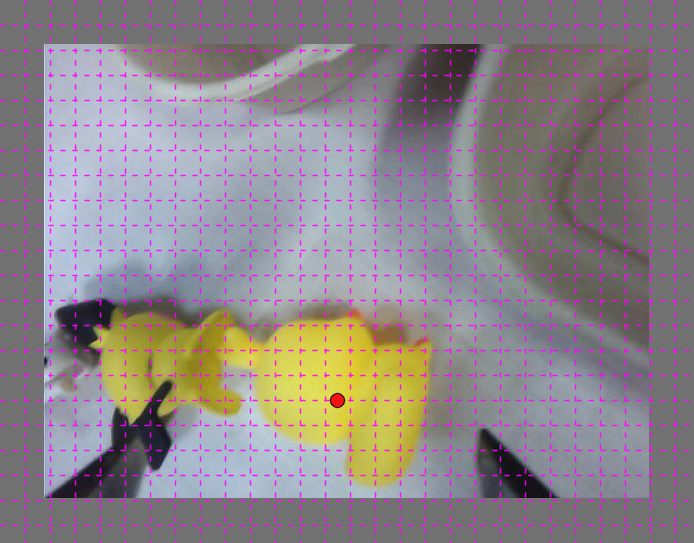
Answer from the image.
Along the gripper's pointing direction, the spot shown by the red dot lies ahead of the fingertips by 1.7 centimeters.
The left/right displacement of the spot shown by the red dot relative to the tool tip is 0.5 centimeters to the right.
